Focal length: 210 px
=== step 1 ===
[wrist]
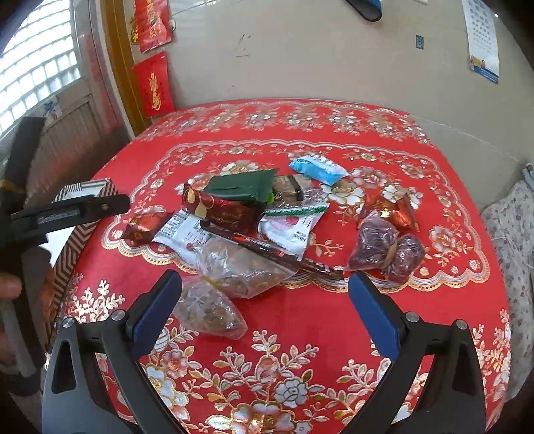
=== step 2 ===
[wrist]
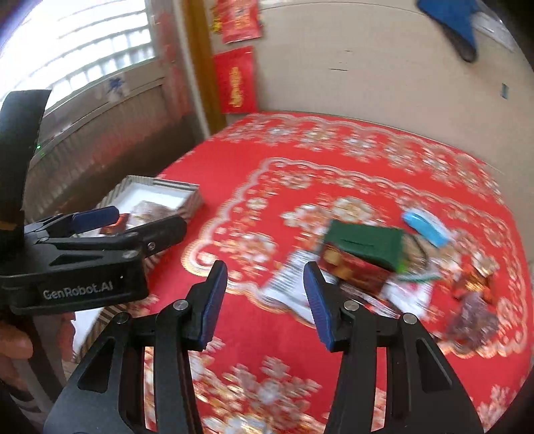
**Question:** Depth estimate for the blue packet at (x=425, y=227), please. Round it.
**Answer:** 22cm

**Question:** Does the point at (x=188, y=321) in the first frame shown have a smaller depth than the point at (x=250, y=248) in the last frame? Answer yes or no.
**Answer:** yes

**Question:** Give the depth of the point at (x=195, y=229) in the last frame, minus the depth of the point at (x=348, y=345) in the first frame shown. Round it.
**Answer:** 16cm

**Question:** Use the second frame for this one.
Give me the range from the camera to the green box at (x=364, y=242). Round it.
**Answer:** 19cm

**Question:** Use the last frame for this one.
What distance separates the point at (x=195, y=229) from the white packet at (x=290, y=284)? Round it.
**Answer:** 17cm

